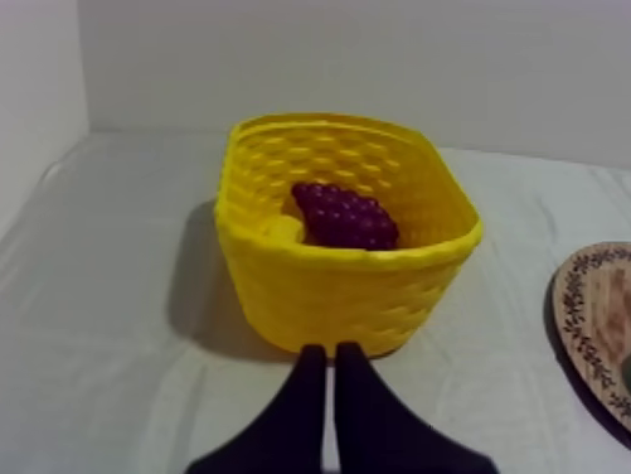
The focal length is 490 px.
1. Give me the range from the camera to the spot at 29,398.
A) 15 cm
B) 64 cm
C) 31 cm
C
2. Let me know the depth of the spot at 6,387.
A) 22 cm
B) 31 cm
B
3. What depth would a depth sensor at the camera report for the spot at 340,266?
A) 7 cm
B) 60 cm
C) 15 cm
D) 30 cm
D
4. How far off is the spot at 606,250 from whoever took this picture?
A) 47 cm
B) 28 cm
A
5. Is the spot at 418,165 at less than 30 cm from the camera?
A) No
B) Yes
A
6. what depth is the spot at 49,391 at
A) 32 cm
B) 19 cm
A
